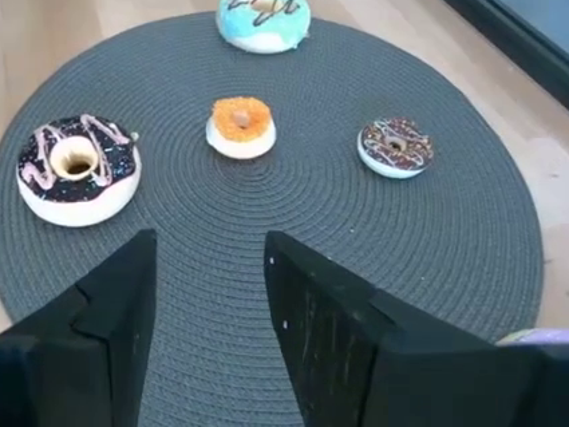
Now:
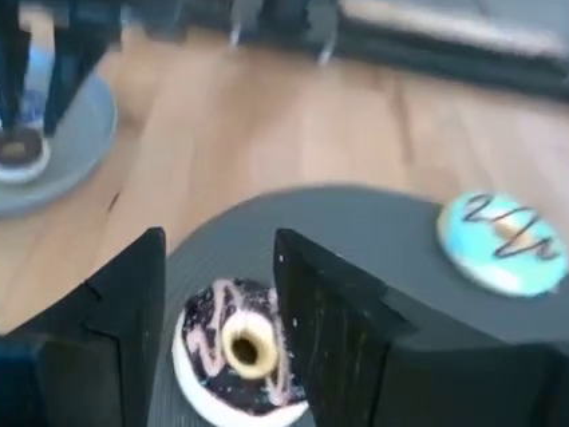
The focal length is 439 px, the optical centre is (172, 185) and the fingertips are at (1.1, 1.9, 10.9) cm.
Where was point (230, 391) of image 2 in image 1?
[65, 193]
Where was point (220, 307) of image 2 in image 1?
[42, 143]
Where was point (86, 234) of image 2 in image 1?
out of view
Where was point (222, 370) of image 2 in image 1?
[55, 182]
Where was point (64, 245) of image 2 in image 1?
out of view
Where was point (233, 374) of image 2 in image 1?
[64, 181]
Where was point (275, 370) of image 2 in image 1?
[97, 166]
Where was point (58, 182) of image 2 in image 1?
out of view
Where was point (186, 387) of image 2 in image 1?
[33, 205]
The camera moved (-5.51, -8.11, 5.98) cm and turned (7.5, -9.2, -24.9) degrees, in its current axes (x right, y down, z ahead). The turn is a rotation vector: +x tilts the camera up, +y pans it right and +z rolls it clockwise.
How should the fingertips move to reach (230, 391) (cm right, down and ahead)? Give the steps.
In image 1: (65, 193)
Lens distortion: small
Corrected for the turn = (65, 193) rotated by (-7.5, 9.2, 24.9) degrees = (129, 218)
Disparity in y = 218 - 391 = -173 px
Pixels from centre = 218 - 185 = 33 px
Depth = (focal length * move down - pixels from centre * move ahead) / disparity = (439 * (-8.11) - 33 * 5.98) / (-173) = (-3560.29 - 197.34) / (-173) = -3757.63 / (-173) = 21.7 cm
Right of the camera = (x - centre x) * depth / focal length = (230 - 172) * 21.7 / 439 = 2.9 cm
Down from the camera = (y - centre y) * depth / focal length = (391 - 185) * 21.7 / 439 = 10.2 cm
Offset = (right, down, depth) - fingertips = (2.9, 10.2, 21.7) - (1.1, 1.9, 10.9) = (1.8, 8.3, 10.8) cm
Between the fingers? no
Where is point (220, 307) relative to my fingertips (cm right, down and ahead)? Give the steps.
In image 1: (42, 143)
Lens distortion: small
Corrected for the turn = (42, 143) rotated by (-7.5, 9.2, 24.9) degrees = (131, 165)
Disparity in y = 165 - 307 = -142 px
Pixels from centre = 165 - 185 = -20 px
Depth = (focal length * move down - pixels from centre * move ahead) / disparity = (439 * (-8.11) - (-20) * 5.98) / (-142) = (-3560.29 - (-119.6)) / (-142) = -3440.69 / (-142) = 24.2 cm
Right of the camera = (x - centre x) * depth / focal length = (220 - 172) * 24.2 / 439 = 2.6 cm
Down from the camera = (y - centre y) * depth / focal length = (307 - 185) * 24.2 / 439 = 6.7 cm
Offset = (right, down, depth) - fingertips = (2.6, 6.7, 24.2) - (1.1, 1.9, 10.9) = (1.5, 4.8, 13.3) cm
Between the fingers? no
